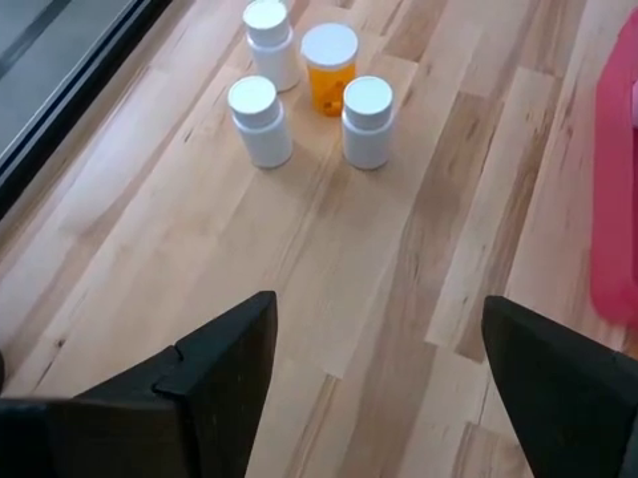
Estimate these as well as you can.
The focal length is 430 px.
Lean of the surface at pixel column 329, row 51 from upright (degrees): 88
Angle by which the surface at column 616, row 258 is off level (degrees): 82
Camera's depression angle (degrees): 66
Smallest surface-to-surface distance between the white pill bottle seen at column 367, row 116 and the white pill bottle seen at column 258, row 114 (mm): 43
